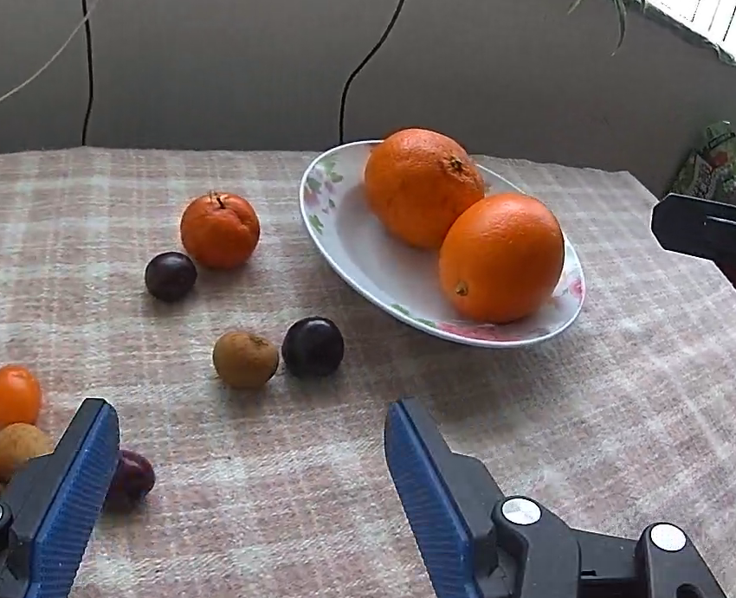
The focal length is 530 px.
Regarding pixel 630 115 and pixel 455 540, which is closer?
pixel 455 540

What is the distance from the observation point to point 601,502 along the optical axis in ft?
0.78

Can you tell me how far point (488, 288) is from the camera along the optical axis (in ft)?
0.86

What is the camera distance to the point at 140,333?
9.01 inches

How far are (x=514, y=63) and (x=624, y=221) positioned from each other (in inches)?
8.89

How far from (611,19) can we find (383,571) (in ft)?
2.19

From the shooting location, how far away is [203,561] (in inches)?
6.58

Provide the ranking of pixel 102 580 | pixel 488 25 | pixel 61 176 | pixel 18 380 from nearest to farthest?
pixel 102 580
pixel 18 380
pixel 61 176
pixel 488 25

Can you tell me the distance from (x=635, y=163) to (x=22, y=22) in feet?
2.82

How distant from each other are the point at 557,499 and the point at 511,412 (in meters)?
0.05

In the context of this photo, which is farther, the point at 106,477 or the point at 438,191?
the point at 438,191

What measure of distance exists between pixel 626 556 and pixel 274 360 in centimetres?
17.3

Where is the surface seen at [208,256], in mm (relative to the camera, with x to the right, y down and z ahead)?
(-80, -21, 260)

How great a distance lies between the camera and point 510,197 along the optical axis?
27.6cm

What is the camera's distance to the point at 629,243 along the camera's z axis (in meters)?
0.44

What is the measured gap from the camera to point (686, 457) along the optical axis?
273 millimetres

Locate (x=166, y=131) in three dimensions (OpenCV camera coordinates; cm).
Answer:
(-18.4, -15.8, 45.3)

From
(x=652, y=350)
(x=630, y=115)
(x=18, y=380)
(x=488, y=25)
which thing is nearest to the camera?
(x=18, y=380)

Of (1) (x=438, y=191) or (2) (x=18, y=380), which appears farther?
(1) (x=438, y=191)

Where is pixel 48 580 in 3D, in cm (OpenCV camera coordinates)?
(-4.5, 4.4, 6.1)

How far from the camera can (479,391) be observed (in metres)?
0.27

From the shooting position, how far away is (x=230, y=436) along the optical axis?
0.690 feet

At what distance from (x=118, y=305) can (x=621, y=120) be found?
0.73 metres
